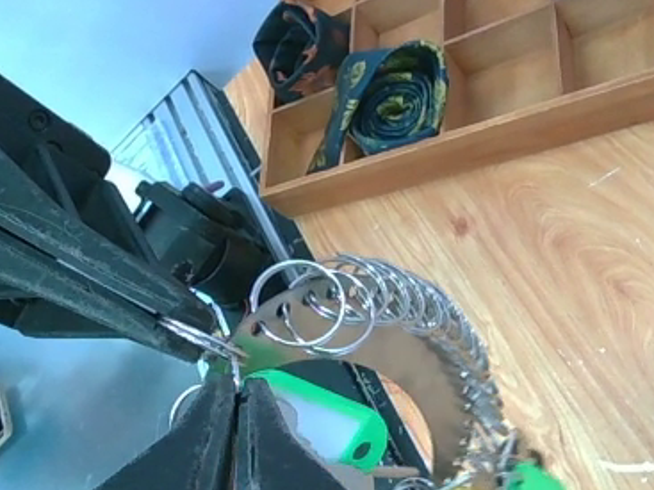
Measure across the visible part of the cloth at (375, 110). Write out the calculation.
Real span: about 8.1 cm
Edges: (357, 52), (387, 149)
Span in pixels = sqrt((387 - 357)^2 + (149 - 52)^2) = 102 px
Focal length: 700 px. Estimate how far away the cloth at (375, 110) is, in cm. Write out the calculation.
Distance = focal length * real span / span in pixels = 700 * 8.1 / 102 = 55.6 cm
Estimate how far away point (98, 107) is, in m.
0.82
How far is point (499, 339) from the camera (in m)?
0.48
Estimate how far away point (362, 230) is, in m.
0.59
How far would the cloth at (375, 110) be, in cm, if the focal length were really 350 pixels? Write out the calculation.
Distance = focal length * real span / span in pixels = 350 * 8.1 / 102 = 27.8 cm
